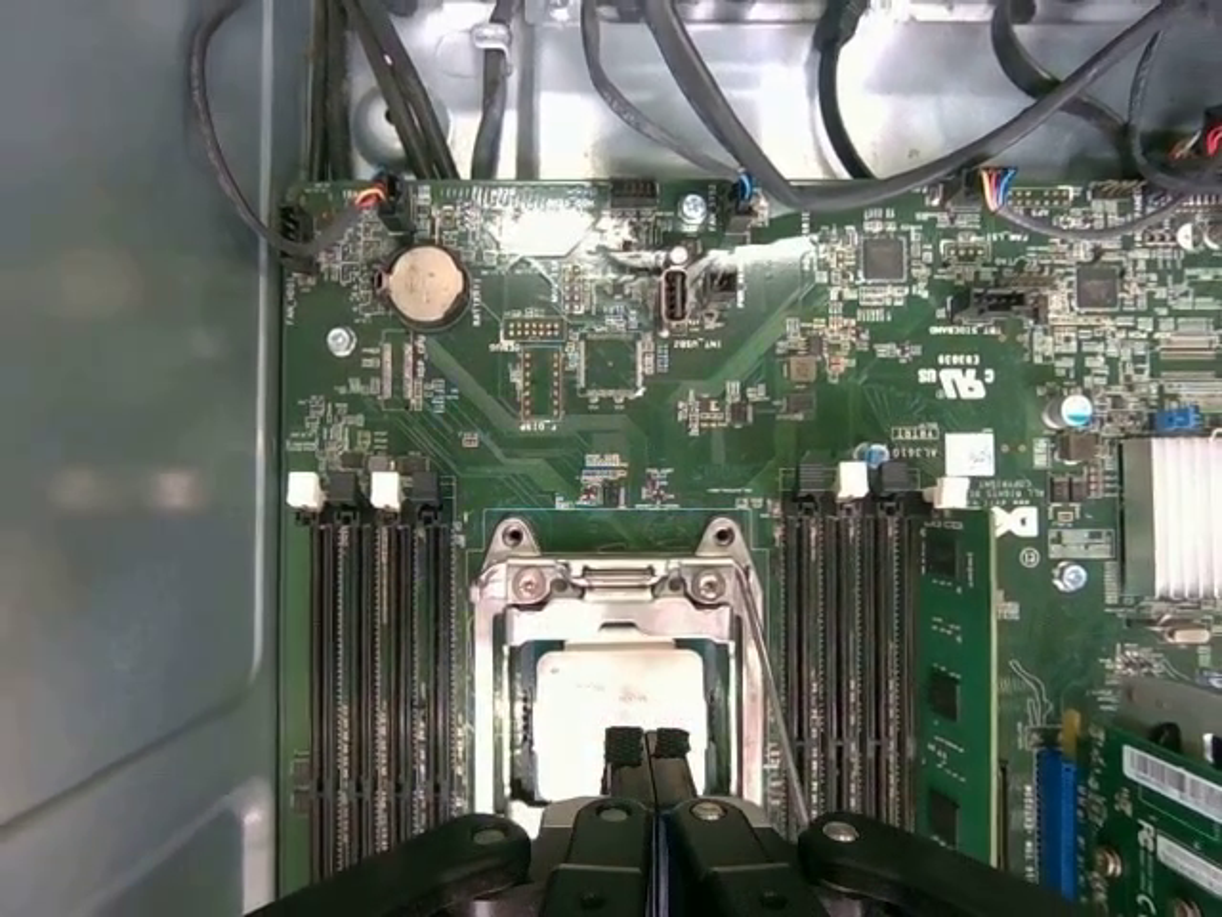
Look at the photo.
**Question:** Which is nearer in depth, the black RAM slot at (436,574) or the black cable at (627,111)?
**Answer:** the black cable

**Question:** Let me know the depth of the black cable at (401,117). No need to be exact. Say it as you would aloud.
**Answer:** two hundred thirteen millimetres

